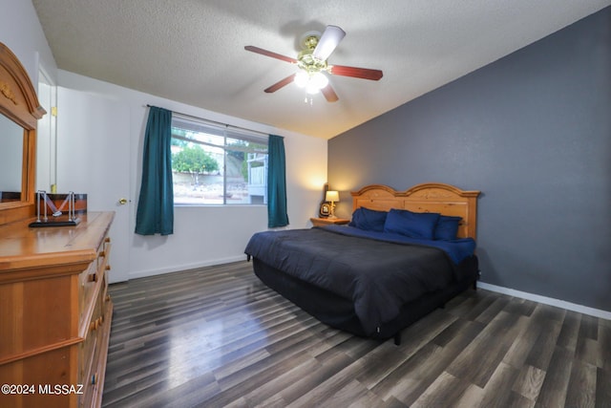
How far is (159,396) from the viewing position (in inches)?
51.1

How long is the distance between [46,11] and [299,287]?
3116 millimetres

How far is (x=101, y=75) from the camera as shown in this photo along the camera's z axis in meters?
2.71

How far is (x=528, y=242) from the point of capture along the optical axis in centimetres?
265

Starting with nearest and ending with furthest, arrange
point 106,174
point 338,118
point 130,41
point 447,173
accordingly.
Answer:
point 130,41 → point 106,174 → point 447,173 → point 338,118

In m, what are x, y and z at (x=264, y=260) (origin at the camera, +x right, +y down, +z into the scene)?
(-0.45, 0.63, 2.62)

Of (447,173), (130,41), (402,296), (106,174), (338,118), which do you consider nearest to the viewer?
(402,296)

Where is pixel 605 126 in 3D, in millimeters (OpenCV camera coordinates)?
(2866, -738, 2252)

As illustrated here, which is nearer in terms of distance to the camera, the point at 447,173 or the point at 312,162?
the point at 447,173

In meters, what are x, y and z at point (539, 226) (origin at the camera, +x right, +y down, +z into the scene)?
(2.57, 0.25, 2.59)

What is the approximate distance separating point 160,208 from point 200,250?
2.82 ft

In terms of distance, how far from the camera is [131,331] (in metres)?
1.88

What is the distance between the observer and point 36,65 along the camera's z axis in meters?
1.88

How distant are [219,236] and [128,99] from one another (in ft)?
7.15

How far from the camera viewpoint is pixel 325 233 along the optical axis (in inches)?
126

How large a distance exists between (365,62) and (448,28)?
2.74 feet

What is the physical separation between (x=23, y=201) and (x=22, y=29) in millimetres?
1249

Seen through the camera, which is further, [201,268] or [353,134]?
[353,134]

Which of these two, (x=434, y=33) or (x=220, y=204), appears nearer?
(x=434, y=33)

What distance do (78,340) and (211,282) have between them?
2.40 meters

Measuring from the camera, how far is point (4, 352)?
0.60 m

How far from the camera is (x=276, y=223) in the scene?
4.30m

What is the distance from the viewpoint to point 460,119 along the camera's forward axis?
3.20 m
